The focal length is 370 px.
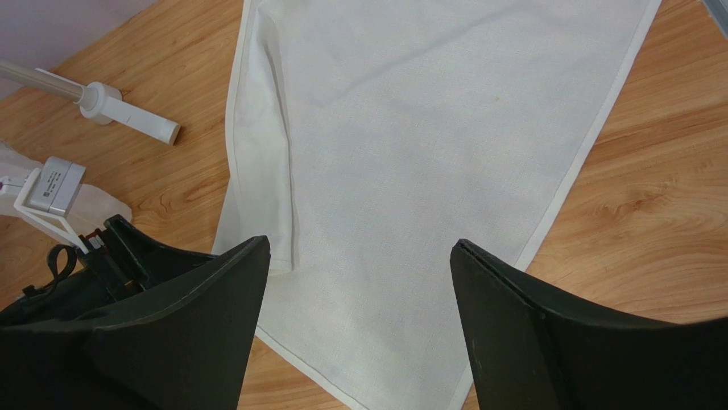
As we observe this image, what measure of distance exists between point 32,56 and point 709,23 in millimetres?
904

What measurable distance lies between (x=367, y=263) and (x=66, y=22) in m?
0.62

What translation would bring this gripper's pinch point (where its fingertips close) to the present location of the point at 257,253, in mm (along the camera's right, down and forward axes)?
(-37, 1, -14)

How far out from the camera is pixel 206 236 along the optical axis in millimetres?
437

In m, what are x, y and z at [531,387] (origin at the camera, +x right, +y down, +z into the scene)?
(0.037, 0.040, 0.079)

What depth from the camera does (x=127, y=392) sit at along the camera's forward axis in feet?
0.21

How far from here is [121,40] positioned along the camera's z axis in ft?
1.93

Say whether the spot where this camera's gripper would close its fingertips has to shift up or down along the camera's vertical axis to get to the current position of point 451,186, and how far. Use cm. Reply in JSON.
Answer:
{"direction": "up", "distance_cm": 3.3}

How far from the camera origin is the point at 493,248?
316 mm

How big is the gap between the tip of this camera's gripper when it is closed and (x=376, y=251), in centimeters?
20.8

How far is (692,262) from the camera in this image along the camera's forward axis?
264mm

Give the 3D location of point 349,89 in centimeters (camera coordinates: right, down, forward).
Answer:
(-1.1, -12.6, 40.4)

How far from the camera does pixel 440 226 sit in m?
0.34

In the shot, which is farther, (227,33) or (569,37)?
(227,33)

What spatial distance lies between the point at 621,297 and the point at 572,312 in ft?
0.85

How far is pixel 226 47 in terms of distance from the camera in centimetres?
49.2

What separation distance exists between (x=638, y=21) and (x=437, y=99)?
177 millimetres

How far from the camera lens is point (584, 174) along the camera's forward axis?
30.1 centimetres

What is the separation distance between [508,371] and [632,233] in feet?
0.85

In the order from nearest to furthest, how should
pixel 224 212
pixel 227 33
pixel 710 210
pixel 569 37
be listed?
pixel 710 210 < pixel 569 37 < pixel 224 212 < pixel 227 33

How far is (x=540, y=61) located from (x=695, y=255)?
0.20m

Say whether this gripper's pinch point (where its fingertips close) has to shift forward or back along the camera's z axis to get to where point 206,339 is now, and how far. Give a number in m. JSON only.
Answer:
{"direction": "back", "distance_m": 0.057}

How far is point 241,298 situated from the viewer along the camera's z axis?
11.7cm

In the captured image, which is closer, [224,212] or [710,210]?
[710,210]

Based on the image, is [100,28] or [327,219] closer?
[327,219]

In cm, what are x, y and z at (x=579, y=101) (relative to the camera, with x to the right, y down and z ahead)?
(19.0, -8.9, 31.4)

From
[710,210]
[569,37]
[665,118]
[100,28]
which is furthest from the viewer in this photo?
[100,28]
